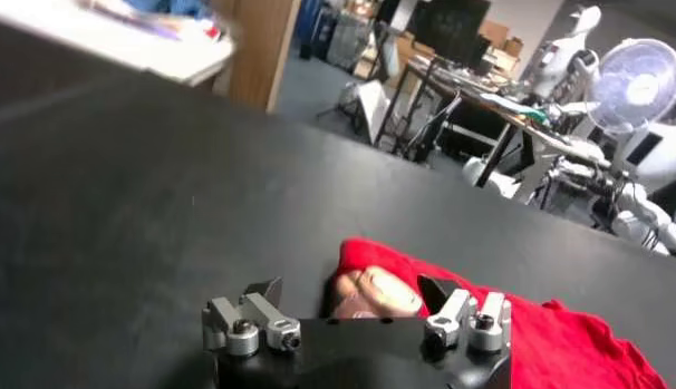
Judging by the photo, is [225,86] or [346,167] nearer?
[346,167]

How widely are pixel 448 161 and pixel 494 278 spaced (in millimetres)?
3412

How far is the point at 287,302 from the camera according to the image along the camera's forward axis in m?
0.254

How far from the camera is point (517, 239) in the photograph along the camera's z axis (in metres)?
0.502

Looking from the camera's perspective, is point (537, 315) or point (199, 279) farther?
point (537, 315)

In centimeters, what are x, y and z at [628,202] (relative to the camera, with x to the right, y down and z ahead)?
(119.3, 3.2, 148.9)

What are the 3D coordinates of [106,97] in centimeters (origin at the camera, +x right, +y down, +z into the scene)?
(-26.7, -11.2, 41.9)

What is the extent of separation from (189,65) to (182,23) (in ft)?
0.405

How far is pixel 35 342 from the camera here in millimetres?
172

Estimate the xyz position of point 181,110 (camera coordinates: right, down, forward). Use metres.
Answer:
(-0.197, -0.105, 0.461)

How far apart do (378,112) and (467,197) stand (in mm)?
2810

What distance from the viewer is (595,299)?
0.435 metres

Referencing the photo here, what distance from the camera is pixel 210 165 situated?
373 millimetres

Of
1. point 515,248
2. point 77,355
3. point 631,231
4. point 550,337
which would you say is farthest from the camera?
point 631,231

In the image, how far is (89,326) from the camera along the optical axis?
18.8 cm

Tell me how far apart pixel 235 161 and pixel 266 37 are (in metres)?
0.708

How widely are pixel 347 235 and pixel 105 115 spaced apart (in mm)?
284

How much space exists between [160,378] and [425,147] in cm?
220.4

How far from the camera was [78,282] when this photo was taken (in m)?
0.207

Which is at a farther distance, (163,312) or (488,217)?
(488,217)

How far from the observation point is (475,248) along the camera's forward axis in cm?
43.5

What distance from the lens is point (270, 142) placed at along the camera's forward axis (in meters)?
0.478

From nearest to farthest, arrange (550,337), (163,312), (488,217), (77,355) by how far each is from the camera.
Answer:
(77,355) → (163,312) → (550,337) → (488,217)
